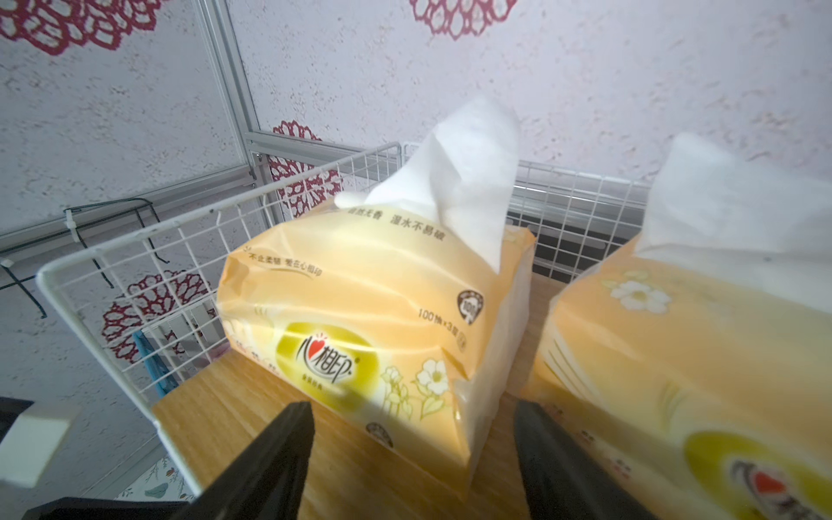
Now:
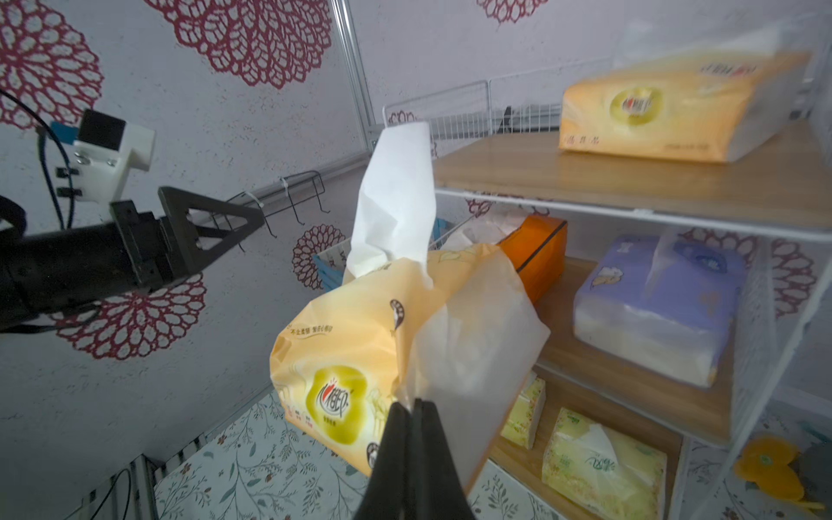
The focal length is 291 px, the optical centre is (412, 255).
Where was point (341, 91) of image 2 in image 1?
[198, 74]
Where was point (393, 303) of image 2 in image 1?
moved
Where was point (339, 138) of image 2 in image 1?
[195, 145]
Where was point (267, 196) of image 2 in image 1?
[28, 244]
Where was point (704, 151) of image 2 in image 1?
out of view
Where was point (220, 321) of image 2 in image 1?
out of view
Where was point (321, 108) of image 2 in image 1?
[158, 97]
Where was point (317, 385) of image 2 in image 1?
moved
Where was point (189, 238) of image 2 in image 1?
out of view
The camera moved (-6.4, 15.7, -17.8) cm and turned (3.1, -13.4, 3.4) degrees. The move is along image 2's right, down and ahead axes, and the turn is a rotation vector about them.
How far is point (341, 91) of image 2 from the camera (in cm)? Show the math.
Same point in image 1: (198, 74)
Lens distortion: small, but non-square pixels can throw off triangulation
Depth by eye ≈ 74.6 cm
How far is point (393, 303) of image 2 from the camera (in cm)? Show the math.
Same point in image 1: it moved, so can't triangulate
Depth by eye ≈ 10.4 cm
